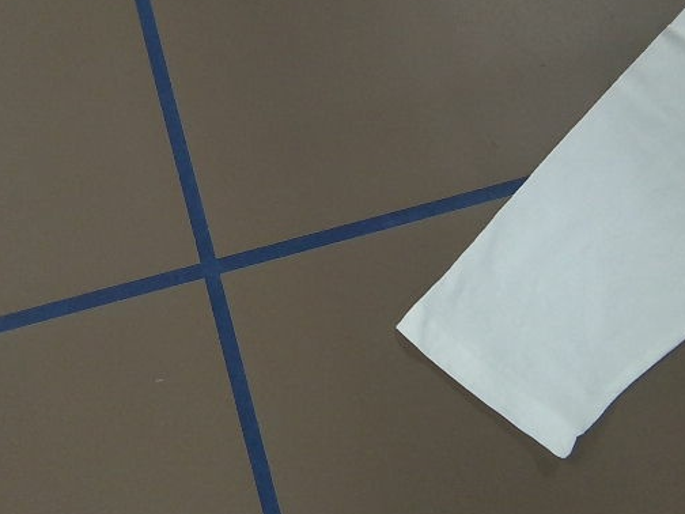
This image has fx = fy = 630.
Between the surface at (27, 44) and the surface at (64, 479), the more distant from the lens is the surface at (27, 44).
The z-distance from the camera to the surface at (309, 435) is 38.6 cm.
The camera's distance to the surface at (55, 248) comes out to 40.7 cm.
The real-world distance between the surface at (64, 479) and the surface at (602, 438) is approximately 32.8 cm.
